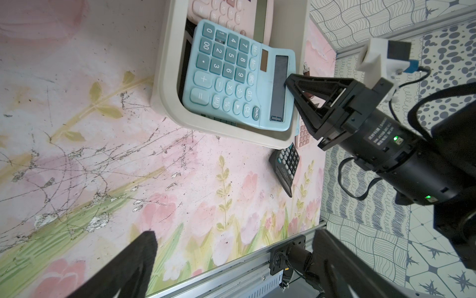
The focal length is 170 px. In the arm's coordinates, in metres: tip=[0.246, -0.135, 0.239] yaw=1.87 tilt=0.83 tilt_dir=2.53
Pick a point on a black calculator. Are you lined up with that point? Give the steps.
Black calculator: pixel (285, 157)
Where the gripper would land if lowered vertically: (143, 179)
Gap right in the image ≈ 0.361 m
Gap up in the image ≈ 0.016 m
Image right, in the arm's axes = (cos(yaw), sin(yaw)) = (cos(1.87), sin(1.87)) = (-0.295, 0.956)
Image up, in the arm's axes = (-sin(yaw), cos(yaw)) = (-0.956, -0.295)
Move = gap right × image right + gap up × image up = 0.361 × (-0.295, 0.956) + 0.016 × (-0.956, -0.295) = (-0.122, 0.340) m
Target = tip + move = (0.246, -0.135) + (-0.122, 0.340) = (0.124, 0.205) m
Distance to move = √((-0.122)² + 0.340²) = 0.361 m
Lined up (within 0.02 m)? 0.361 ≥ 0.02, so no
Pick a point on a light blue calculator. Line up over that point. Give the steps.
Light blue calculator: pixel (235, 89)
Where the gripper would land if lowered vertically: (143, 179)
Gap right in the image ≈ 0.089 m
Gap up in the image ≈ 0.123 m
Image right, in the arm's axes = (cos(yaw), sin(yaw)) = (cos(1.87), sin(1.87)) = (-0.295, 0.956)
Image up, in the arm's axes = (-sin(yaw), cos(yaw)) = (-0.956, -0.295)
Move = gap right × image right + gap up × image up = 0.089 × (-0.295, 0.956) + 0.123 × (-0.956, -0.295) = (-0.144, 0.049) m
Target = tip + move = (0.246, -0.135) + (-0.144, 0.049) = (0.102, -0.086) m
Distance to move = √((-0.144)² + 0.049²) = 0.152 m
Lined up to begin with (within 0.02 m)? 0.152 ≥ 0.02, so no
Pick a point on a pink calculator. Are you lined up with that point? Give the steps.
Pink calculator: pixel (245, 16)
Where the gripper would land if lowered vertically: (143, 179)
Gap right in the image ≈ 0.135 m
Gap up in the image ≈ 0.255 m
Image right, in the arm's axes = (cos(yaw), sin(yaw)) = (cos(1.87), sin(1.87)) = (-0.295, 0.956)
Image up, in the arm's axes = (-sin(yaw), cos(yaw)) = (-0.956, -0.295)
Move = gap right × image right + gap up × image up = 0.135 × (-0.295, 0.956) + 0.255 × (-0.956, -0.295) = (-0.284, 0.054) m
Target = tip + move = (0.246, -0.135) + (-0.284, 0.054) = (-0.038, -0.081) m
Distance to move = √((-0.284)² + 0.054²) = 0.289 m
Lined up (within 0.02 m)? 0.289 ≥ 0.02, so no
